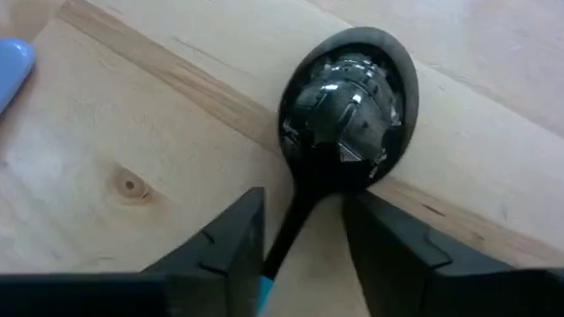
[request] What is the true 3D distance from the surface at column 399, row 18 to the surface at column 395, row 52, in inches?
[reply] Around 1.0 inches, point to point.
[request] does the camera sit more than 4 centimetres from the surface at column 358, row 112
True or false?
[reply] True
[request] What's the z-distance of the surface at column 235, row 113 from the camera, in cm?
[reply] Estimated at 11.6 centimetres.
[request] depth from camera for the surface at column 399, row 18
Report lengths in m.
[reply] Somewhere near 0.121 metres.
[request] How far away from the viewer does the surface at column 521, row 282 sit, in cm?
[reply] I'd say 4.3 centimetres.
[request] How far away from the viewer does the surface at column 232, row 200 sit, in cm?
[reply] Roughly 11.1 centimetres.
